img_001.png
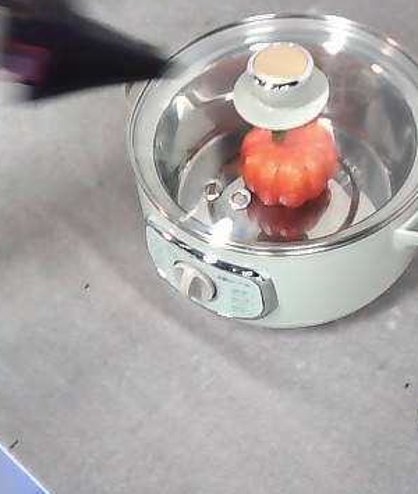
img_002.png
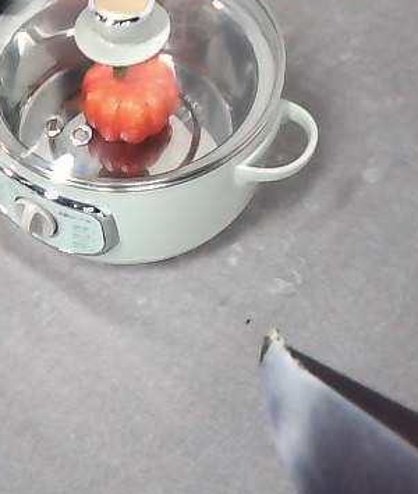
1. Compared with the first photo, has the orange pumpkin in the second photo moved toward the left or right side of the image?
Left.
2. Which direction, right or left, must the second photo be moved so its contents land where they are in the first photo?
Right.
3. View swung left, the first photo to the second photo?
No.
